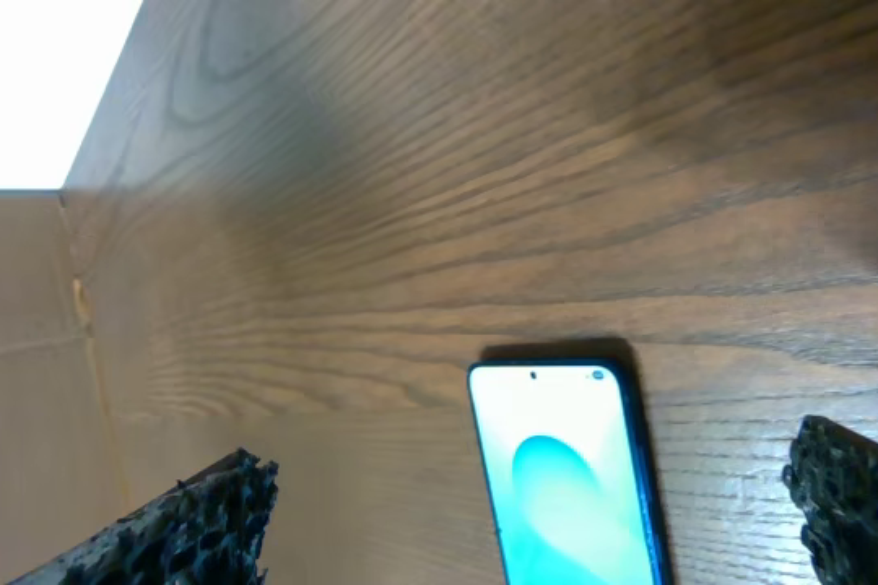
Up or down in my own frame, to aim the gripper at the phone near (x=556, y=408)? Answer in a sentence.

To aim directly at the phone near (x=556, y=408), the end effector must shift, in its own frame, down.

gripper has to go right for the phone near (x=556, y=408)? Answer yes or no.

Yes.

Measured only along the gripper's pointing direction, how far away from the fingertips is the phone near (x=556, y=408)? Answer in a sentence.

The forward offset of the phone near (x=556, y=408) from the gripper's fingertips along the gripper's pointing direction is 81 mm.

